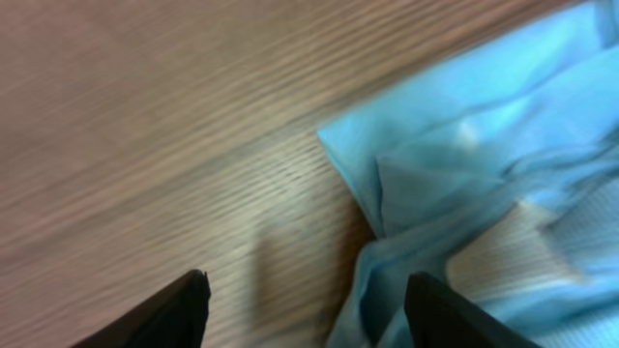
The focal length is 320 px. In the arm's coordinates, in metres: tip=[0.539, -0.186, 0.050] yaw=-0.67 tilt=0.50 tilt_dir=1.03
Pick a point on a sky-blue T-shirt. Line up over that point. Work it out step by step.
Sky-blue T-shirt: pixel (484, 145)
Where the gripper would land: (314, 255)
Gap right in the picture ≈ 0.076 m
Gap up in the picture ≈ 0.051 m
Picture right, in the arm's axes = (cos(yaw), sin(yaw)) = (cos(-0.67), sin(-0.67)) = (0.784, -0.621)
Picture up, in the arm's axes = (-sin(yaw), cos(yaw)) = (0.621, 0.784)
Move = gap right × picture right + gap up × picture up = 0.076 × (0.784, -0.621) + 0.051 × (0.621, 0.784) = (0.091, -0.007) m
New position = tip + move = (0.539, -0.186) + (0.091, -0.007) = (0.630, -0.193) m
Distance to move = √(0.091² + (-0.007)²) = 0.091 m
Lined up before moving (within 0.02 m)? 0.091 ≥ 0.02, so no
